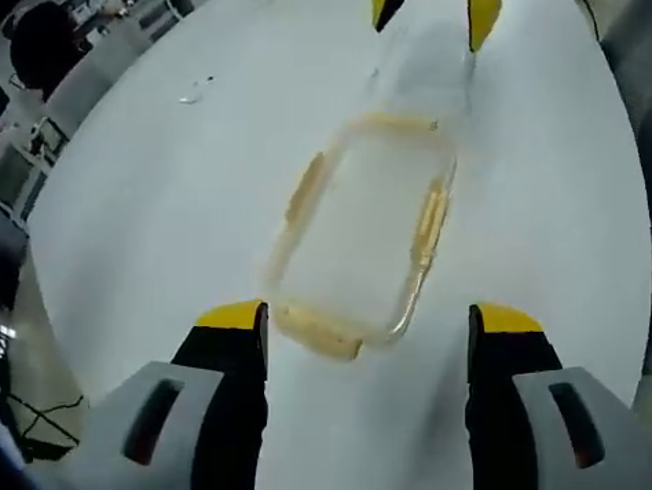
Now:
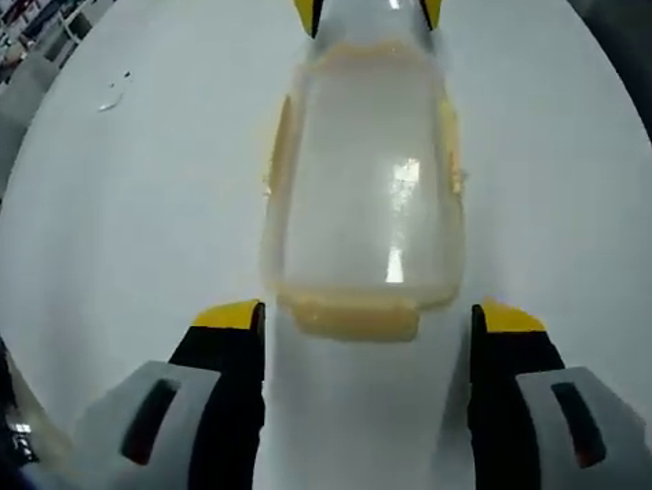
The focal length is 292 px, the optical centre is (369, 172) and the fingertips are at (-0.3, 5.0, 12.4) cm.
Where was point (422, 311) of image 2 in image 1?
[365, 345]
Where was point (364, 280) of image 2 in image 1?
[334, 309]
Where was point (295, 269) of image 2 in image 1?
[287, 287]
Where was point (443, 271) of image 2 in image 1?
[392, 319]
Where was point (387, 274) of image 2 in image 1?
[352, 309]
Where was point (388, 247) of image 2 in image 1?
[361, 289]
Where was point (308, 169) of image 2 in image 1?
[323, 217]
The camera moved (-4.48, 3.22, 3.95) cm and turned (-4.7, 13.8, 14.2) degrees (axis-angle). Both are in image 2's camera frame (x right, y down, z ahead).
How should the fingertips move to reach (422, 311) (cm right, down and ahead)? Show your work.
Same point in image 1: (365, 345)
Lens distortion: large, but it mostly cancels out here
Corrected for the turn = (365, 345) rotated by (4.7, -13.8, -14.2) degrees = (335, 321)
Shift in x = 335 - 422 = -87 px
Pixels from centre = 335 - 369 = -34 px
Depth = (focal length * move right - pixels from centre * move ahead) / shift = (292 * (-4.48) - (-34) * 3.95) / (-87) = (-1308.16 - (-134.3)) / (-87) = -1173.86 / (-87) = 13.5 cm
Right of the camera: about 2.8 cm
Down from the camera: about 7.1 cm
Offset = (right, down, depth) - fingertips = (2.8, 7.1, 13.5) - (-0.3, 5.0, 12.4) = (3.1, 2.1, 1.1) cm
Between the fingers? no
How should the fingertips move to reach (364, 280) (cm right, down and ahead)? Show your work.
Same point in image 1: (334, 309)
Lens distortion: small
Corrected for the turn = (334, 309) rotated by (4.7, -13.8, -14.2) degrees = (296, 299)
Shift in x = 296 - 364 = -68 px
Pixels from centre = 296 - 369 = -73 px
Depth = (focal length * move right - pixels from centre * move ahead) / shift = (292 * (-4.48) - (-73) * 3.95) / (-68) = (-1308.16 - (-288.35)) / (-68) = -1019.81 / (-68) = 15.0 cm
Right of the camera: about -0.2 cm
Down from the camera: about 5.9 cm
Offset = (right, down, depth) - fingertips = (-0.2, 5.9, 15.0) - (-0.3, 5.0, 12.4) = (0.1, 0.9, 2.6) cm
Between the fingers? no
